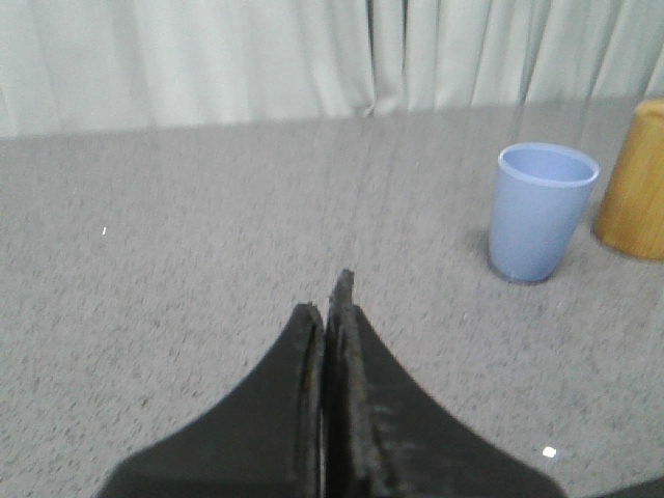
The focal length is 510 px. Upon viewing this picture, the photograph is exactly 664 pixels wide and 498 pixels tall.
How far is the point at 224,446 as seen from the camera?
0.063 m

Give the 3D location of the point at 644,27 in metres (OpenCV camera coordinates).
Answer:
(0.546, -0.347, 0.896)

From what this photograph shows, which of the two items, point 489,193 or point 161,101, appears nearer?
point 489,193

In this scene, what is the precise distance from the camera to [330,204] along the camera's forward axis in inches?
22.77

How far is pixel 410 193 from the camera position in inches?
23.95

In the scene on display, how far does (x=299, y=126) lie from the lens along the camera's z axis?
785 mm

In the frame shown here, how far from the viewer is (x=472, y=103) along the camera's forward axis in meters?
0.884

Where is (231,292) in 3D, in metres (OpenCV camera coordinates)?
(-0.087, 0.057, 0.441)

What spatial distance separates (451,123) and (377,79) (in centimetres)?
13.8

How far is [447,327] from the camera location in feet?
1.351

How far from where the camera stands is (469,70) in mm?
845

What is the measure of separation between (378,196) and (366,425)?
533mm

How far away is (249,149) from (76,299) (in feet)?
1.103

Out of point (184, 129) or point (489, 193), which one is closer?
point (489, 193)

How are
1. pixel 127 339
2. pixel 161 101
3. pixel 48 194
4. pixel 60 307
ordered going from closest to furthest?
pixel 127 339 → pixel 60 307 → pixel 48 194 → pixel 161 101

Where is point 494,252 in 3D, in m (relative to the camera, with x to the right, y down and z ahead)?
(0.149, 0.025, 0.469)

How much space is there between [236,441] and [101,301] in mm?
408

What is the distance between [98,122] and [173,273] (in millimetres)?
385

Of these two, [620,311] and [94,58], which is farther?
[94,58]

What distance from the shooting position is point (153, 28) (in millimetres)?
699

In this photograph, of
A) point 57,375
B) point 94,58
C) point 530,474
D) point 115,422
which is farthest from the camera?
point 94,58

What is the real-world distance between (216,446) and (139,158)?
665 millimetres

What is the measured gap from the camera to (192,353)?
380 mm
